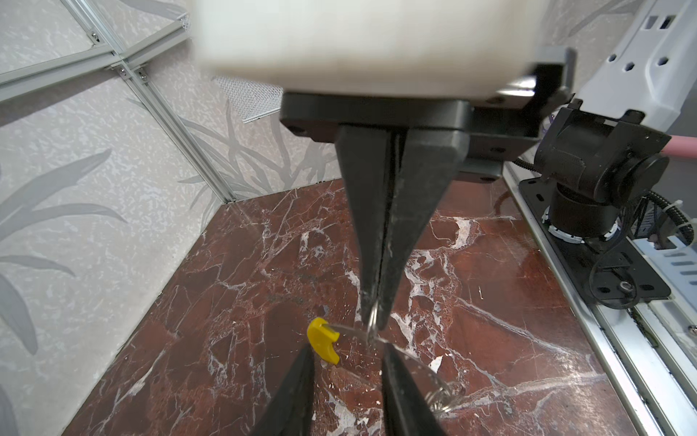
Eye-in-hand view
- Report the depth value at pixel (591, 99). No need to be exact. Reply in plain English.
- The depth is 0.23 m.
- Report the depth value at pixel (92, 267). No need to be exact. Reply in plain English.
- The depth is 0.46 m.
- Report the depth value at pixel (155, 282). No need to be exact. Reply in plain English.
- The depth is 0.55 m.
- Report the depth value at pixel (112, 391). No need to be exact. Reply in plain English.
- The depth is 0.40 m.
